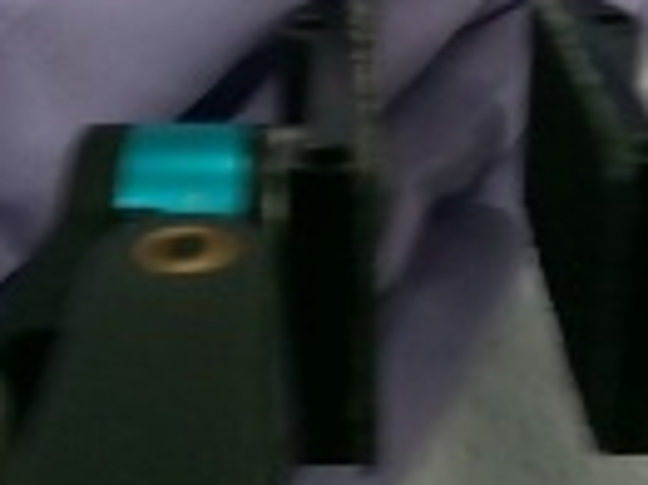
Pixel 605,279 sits 8 centimetres from the camera.
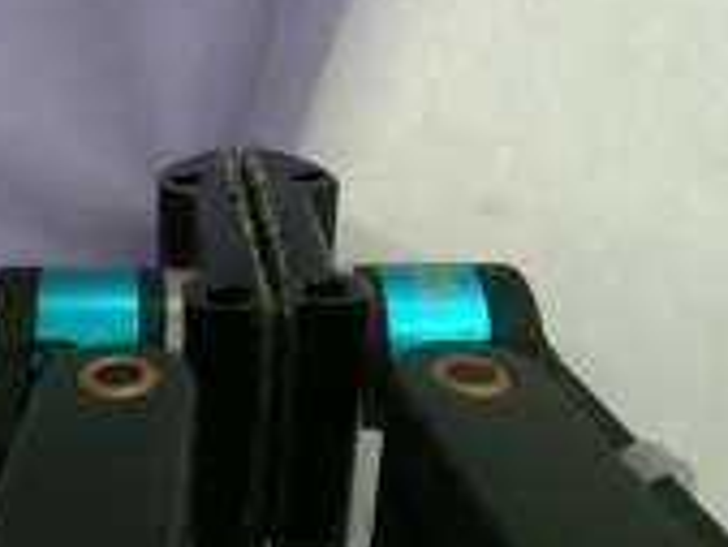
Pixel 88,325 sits 8 centimetres from the camera.
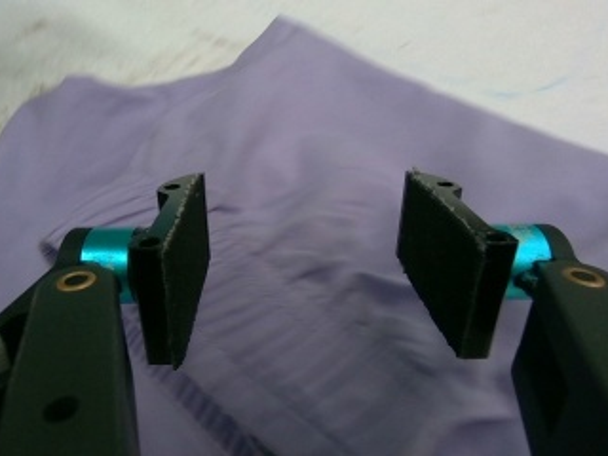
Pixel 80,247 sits 8 centimetres from the camera.
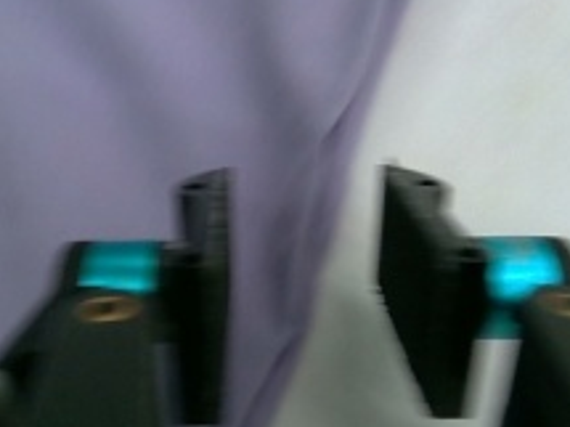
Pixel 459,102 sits 14 centimetres from the camera.
